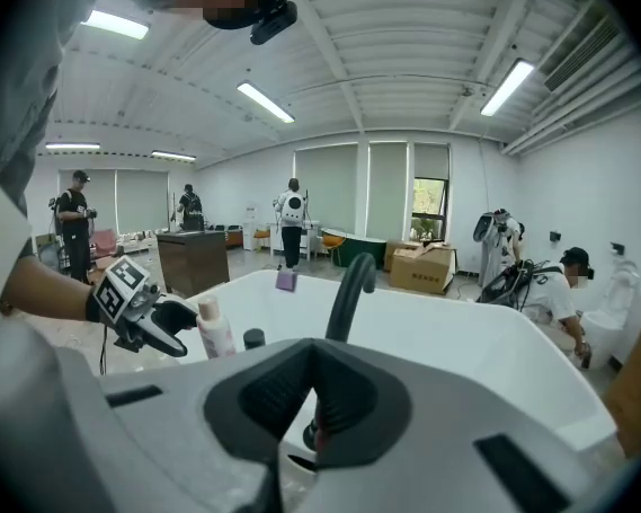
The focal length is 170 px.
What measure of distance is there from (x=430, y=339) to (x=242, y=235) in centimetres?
474.0

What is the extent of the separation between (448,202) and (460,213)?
30.7 cm

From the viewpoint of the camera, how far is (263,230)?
165.67 inches

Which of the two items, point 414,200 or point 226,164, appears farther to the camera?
point 226,164

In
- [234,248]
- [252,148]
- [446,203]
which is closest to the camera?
[446,203]

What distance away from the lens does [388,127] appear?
8.532 ft

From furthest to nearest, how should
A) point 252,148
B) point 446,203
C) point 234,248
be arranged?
point 234,248
point 252,148
point 446,203

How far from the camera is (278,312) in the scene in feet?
2.90

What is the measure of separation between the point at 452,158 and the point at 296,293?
3707 mm

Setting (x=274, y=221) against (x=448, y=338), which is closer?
(x=448, y=338)

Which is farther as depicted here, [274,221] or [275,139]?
[274,221]

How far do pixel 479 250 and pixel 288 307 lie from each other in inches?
145.82

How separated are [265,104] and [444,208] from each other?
361.4 cm

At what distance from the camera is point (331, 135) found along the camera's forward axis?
3.21 metres

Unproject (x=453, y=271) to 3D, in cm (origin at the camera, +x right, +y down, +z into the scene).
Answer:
(164.5, 17.9, 178.8)

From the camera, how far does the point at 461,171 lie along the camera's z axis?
2.49 meters

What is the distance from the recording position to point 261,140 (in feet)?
11.69

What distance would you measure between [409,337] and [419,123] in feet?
11.68

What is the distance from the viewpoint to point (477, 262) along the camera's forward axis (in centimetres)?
264.8

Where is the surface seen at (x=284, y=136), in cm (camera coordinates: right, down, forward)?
(-80.6, -266.6, 331.3)

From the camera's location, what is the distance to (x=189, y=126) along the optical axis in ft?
7.89

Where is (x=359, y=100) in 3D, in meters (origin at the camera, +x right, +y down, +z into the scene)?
(0.630, -2.511, 2.148)

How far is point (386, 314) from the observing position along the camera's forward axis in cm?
69.2
